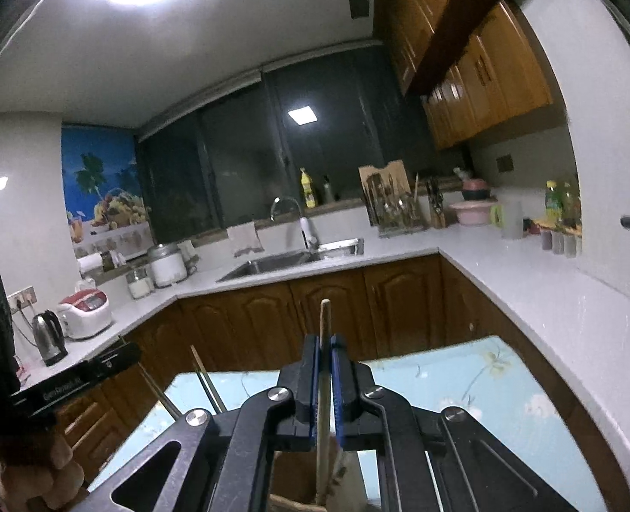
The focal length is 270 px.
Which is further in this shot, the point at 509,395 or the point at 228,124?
the point at 228,124

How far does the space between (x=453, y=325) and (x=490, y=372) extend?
2.380ft

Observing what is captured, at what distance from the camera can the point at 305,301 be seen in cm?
125.7

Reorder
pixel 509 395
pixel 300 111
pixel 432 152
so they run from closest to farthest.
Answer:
pixel 509 395
pixel 432 152
pixel 300 111

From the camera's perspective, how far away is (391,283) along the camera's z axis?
3.807 feet

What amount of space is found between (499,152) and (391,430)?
1.638 meters

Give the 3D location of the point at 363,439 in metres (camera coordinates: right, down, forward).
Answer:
(0.014, 0.052, 0.062)

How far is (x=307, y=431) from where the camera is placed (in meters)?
0.065

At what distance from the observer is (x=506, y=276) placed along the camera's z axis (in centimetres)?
59.5

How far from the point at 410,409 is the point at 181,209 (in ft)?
7.739

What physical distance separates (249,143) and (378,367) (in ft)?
6.122

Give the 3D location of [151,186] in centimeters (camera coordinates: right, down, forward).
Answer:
(-151.5, -66.5, 206.1)

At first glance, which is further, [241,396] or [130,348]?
[241,396]

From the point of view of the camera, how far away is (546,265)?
22.30 inches

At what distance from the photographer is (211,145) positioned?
192.1cm

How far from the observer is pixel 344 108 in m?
1.682

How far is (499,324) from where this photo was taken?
51.7 centimetres
